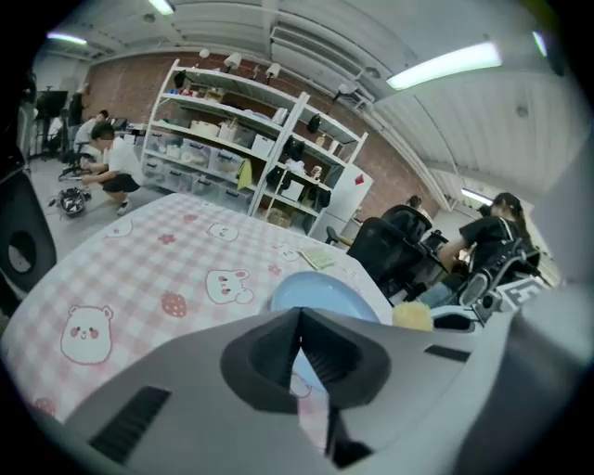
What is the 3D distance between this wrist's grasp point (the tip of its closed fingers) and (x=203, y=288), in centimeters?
17.9

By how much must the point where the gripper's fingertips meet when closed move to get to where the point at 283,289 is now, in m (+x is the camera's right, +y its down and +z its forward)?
(-0.030, 0.041, 0.137)

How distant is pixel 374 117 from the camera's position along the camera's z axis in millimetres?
1654

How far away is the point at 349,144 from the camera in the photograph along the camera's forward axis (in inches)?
81.43

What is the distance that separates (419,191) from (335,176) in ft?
8.52

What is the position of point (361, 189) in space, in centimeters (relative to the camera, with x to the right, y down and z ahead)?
(102.5, -76.7, 200.1)

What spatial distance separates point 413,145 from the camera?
2106mm

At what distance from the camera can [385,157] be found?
7.554 ft

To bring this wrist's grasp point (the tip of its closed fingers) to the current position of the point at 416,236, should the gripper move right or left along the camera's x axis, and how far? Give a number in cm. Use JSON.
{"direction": "right", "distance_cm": 63.6}

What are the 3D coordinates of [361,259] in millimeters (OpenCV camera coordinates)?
(400, 125, 801)

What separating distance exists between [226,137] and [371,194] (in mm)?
2803

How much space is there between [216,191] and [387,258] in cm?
204.5

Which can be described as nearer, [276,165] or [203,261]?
[203,261]

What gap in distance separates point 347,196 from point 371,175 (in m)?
1.05

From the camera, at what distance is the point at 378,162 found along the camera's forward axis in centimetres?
235.6

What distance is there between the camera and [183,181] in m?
1.54

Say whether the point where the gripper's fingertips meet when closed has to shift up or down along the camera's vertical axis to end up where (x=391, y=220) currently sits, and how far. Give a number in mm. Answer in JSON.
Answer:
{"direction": "up", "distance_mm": 154}

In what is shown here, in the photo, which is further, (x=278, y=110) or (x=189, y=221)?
(x=278, y=110)

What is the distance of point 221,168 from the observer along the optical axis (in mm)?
1506

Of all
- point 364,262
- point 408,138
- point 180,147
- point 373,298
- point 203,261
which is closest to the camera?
point 203,261

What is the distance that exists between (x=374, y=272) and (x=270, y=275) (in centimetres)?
80.3

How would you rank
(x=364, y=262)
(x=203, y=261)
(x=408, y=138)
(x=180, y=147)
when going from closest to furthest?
(x=203, y=261)
(x=364, y=262)
(x=180, y=147)
(x=408, y=138)

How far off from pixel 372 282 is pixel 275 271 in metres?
0.40

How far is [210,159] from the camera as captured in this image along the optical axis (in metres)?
1.40

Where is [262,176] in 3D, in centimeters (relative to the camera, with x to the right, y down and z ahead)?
(-43.8, -81.4, 171.8)

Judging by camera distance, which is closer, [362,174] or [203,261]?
[203,261]

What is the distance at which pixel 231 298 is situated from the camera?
206mm
